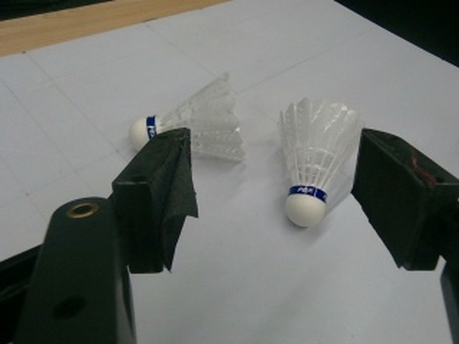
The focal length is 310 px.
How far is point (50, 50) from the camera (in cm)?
28.3
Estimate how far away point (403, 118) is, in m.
0.309
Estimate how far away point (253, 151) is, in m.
0.247
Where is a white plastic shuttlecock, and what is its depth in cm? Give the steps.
Pixel: (320, 125)
Opposite edges: (321, 102), (321, 217)
Apparent span = 217 − 102 = 115 px
Physical span ≈ 7.4 cm
Distance from the camera = focal length × physical span / apparent span = 310 × 7.4 / 115 = 19.9 cm
